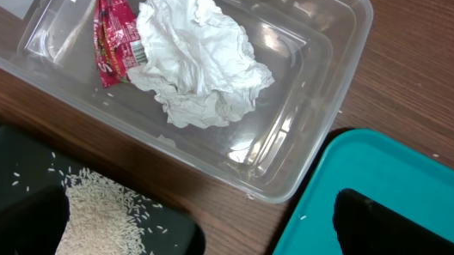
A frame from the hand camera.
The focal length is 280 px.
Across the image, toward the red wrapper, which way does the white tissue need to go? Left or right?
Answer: left
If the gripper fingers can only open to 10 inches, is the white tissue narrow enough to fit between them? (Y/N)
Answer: Y
